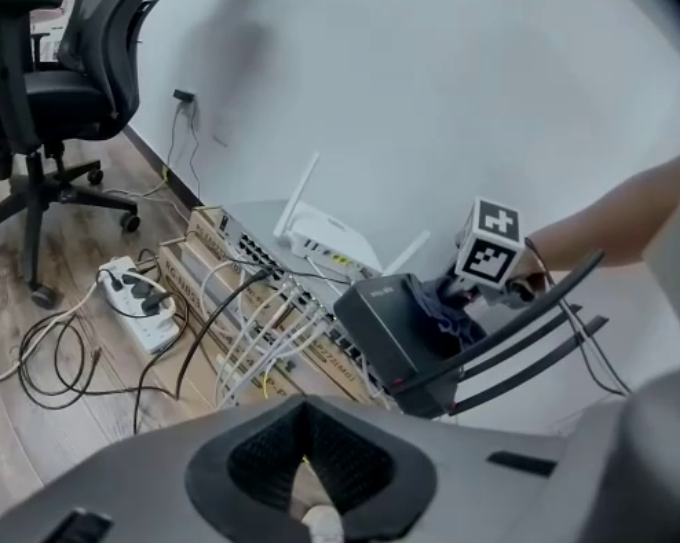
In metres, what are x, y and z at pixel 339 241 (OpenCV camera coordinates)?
(-0.001, -0.048, 0.328)

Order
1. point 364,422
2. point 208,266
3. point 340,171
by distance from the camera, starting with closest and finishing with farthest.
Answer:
point 364,422, point 208,266, point 340,171

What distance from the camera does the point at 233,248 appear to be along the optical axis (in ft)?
0.920

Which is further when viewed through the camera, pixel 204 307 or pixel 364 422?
pixel 204 307

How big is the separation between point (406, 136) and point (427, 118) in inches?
2.14

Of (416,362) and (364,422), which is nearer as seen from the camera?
(364,422)

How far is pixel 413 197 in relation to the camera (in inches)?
16.59

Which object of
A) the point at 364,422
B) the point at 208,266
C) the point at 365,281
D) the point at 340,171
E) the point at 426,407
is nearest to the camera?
the point at 364,422

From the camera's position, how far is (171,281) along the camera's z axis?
0.334 metres

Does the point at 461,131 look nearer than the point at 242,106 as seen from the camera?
Yes

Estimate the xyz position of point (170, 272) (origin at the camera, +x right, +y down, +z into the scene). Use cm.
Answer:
(-33.3, -0.4, 32.9)

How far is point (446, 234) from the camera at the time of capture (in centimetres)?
41.9

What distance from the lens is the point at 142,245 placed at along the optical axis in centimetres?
48.7

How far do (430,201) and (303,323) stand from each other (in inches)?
13.55

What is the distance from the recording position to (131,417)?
230mm

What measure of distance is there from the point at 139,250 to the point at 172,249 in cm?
32.1

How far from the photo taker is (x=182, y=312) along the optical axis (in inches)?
13.43

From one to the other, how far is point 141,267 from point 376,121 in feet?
1.950

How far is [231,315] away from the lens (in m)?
0.314

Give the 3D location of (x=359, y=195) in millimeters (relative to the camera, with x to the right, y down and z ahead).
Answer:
(47, -169, 461)

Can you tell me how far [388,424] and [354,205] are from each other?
1.494 feet

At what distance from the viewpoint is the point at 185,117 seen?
559 millimetres

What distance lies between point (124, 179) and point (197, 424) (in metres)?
1.131
